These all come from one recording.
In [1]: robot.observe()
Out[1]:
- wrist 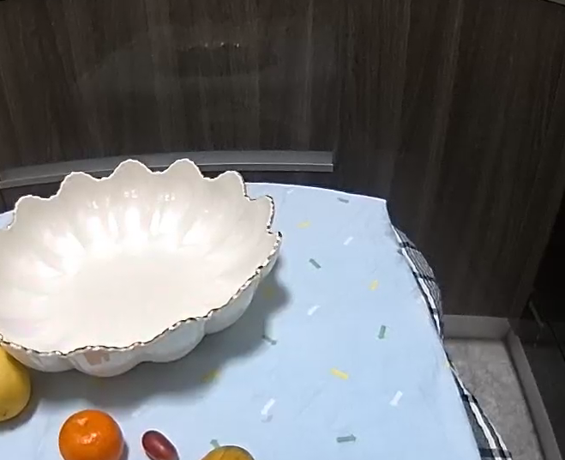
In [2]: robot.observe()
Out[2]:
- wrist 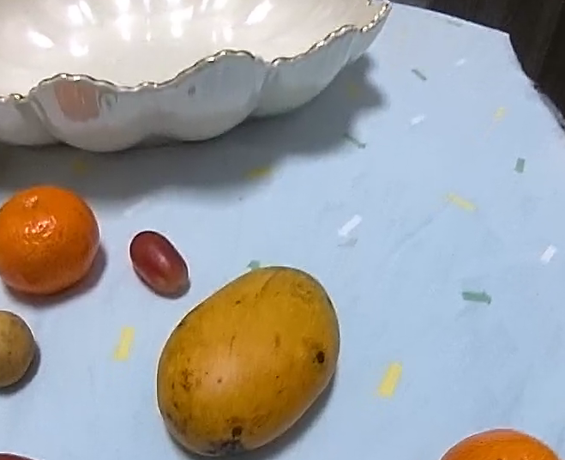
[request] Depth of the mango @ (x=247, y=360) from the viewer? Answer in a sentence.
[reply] The mango @ (x=247, y=360) lies at roughly 14.4 cm from the camera.
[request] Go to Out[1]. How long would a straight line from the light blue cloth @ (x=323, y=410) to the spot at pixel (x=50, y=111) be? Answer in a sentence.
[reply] The light blue cloth @ (x=323, y=410) and the spot at pixel (x=50, y=111) sit about 68.1 cm from each other.
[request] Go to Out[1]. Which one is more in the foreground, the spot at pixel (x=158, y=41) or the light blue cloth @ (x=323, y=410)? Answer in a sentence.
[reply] Looking at the spot at pixel (x=158, y=41) and the light blue cloth @ (x=323, y=410), what sits nearer the lens is the light blue cloth @ (x=323, y=410).
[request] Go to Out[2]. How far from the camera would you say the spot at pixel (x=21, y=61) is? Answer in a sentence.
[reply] The spot at pixel (x=21, y=61) is at a depth of 33.3 cm.
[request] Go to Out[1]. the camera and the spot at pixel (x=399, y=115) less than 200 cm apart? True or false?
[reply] true
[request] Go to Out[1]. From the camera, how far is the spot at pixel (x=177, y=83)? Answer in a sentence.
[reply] The range from the camera to the spot at pixel (x=177, y=83) is 78.8 cm.
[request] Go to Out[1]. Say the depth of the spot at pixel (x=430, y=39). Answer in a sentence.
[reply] Relative to the camera, the spot at pixel (x=430, y=39) sits at a depth of 74.5 cm.
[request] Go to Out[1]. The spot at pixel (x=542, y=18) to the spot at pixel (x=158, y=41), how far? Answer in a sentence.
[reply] Measured point to point, the spot at pixel (x=542, y=18) and the spot at pixel (x=158, y=41) are 57.3 cm apart.
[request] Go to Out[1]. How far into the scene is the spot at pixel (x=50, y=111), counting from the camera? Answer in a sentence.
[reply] The depth of the spot at pixel (x=50, y=111) is 79.9 cm.
